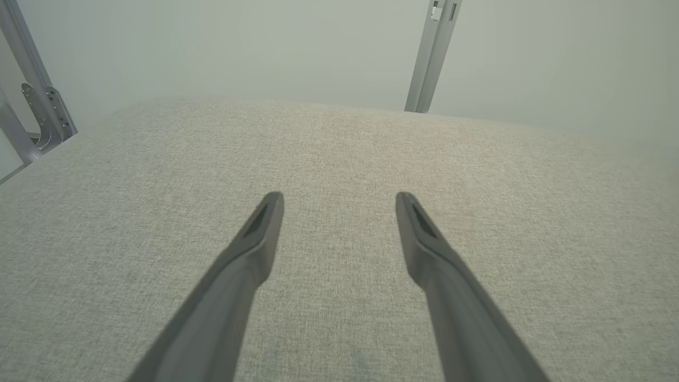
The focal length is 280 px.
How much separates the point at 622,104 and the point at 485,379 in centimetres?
105.2

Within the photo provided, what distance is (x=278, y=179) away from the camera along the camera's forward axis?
0.261 meters

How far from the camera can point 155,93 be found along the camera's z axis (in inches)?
29.01

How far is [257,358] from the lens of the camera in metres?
0.152

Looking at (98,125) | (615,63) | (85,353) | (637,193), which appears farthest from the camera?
(615,63)

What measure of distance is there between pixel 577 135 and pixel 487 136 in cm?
18.4

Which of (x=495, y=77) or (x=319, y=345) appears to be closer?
(x=319, y=345)

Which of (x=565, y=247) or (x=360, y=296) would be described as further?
(x=565, y=247)

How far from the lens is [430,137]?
35.7 centimetres

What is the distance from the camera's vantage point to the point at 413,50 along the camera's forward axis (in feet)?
2.173

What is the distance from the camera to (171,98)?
424 millimetres

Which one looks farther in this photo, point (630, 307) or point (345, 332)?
point (630, 307)

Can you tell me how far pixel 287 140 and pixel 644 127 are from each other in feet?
3.481

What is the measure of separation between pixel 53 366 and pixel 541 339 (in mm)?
283

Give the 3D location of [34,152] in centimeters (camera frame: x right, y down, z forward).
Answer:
(-79.6, -10.0, 66.3)

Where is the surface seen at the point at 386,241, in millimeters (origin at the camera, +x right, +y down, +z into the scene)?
(37, 38, 217)

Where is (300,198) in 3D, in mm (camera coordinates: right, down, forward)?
(-34, 5, 245)

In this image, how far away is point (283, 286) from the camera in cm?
18.2

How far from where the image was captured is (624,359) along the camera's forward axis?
166mm

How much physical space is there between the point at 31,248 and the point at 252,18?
0.627 m

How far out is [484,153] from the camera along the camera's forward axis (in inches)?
13.17

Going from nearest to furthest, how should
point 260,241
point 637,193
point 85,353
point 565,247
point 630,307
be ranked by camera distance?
point 260,241, point 85,353, point 630,307, point 565,247, point 637,193

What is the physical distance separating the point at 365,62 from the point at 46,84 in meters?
0.897
